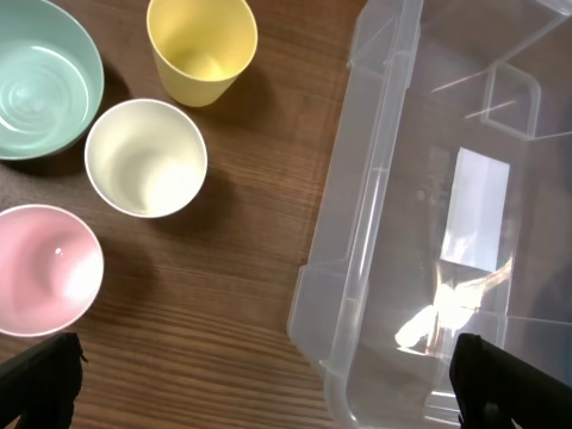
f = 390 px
### Point to a cream cup, then give the depth in meters.
(x=145, y=155), 0.321 m

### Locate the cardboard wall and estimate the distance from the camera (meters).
Not in frame.

### Locate a mint bowl with one point.
(x=6, y=78)

### Where in the image can you see a yellow cup?
(x=199, y=48)

### Do you see a pink cup anywhere?
Yes.

